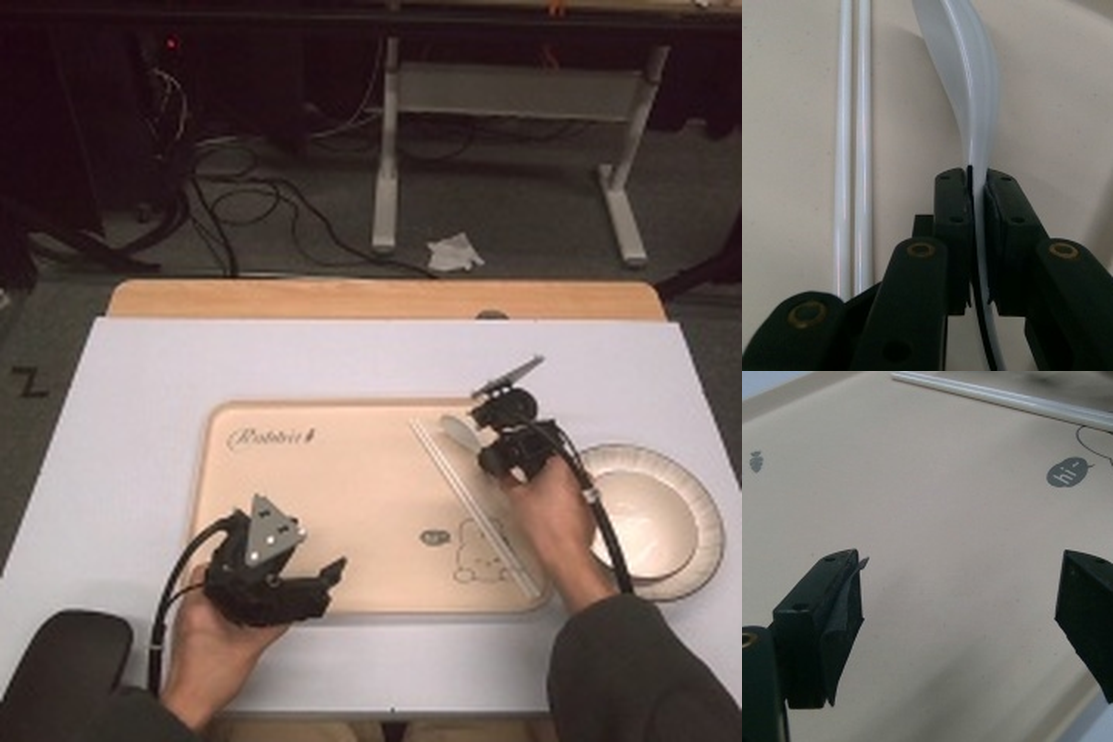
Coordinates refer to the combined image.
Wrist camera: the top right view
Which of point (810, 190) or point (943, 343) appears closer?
point (943, 343)

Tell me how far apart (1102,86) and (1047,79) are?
0.02 meters

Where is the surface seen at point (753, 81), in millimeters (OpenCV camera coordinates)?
(-65, -39, 129)

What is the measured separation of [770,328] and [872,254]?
0.07 m

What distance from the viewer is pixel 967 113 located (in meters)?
0.10

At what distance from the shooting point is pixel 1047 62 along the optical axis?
0.13 meters

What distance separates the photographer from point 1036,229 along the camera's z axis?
7.5 centimetres

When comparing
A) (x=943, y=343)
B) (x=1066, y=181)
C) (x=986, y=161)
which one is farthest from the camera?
(x=1066, y=181)

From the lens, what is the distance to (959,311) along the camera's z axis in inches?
3.03

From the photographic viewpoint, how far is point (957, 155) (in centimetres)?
11.8

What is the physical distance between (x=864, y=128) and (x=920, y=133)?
0.02 m

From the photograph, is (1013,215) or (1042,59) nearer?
(1013,215)

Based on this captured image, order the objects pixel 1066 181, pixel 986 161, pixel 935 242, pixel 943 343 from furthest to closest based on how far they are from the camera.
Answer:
pixel 1066 181 → pixel 986 161 → pixel 935 242 → pixel 943 343

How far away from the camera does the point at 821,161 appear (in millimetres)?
125

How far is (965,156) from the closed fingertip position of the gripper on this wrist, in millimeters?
18

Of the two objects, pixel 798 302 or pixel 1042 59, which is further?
pixel 1042 59

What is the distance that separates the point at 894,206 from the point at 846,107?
4.1 cm

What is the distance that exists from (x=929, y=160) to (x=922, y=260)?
0.06 metres

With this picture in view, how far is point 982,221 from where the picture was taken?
93 mm

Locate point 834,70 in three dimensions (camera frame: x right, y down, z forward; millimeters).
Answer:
(-35, -44, 129)

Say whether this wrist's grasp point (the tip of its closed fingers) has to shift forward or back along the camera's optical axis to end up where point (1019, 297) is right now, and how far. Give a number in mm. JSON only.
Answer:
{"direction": "back", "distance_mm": 34}

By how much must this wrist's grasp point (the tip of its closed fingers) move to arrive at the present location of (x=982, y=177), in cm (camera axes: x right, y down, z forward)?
(0.2, -0.9, -1.4)

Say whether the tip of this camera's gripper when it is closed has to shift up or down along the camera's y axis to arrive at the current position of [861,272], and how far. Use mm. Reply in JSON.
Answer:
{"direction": "down", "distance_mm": 24}

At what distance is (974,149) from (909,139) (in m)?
0.03

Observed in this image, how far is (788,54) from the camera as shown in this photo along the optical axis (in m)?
0.13

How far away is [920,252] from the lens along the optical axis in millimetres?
72

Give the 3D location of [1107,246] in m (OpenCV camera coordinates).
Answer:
(0.063, 0.021, 0.115)
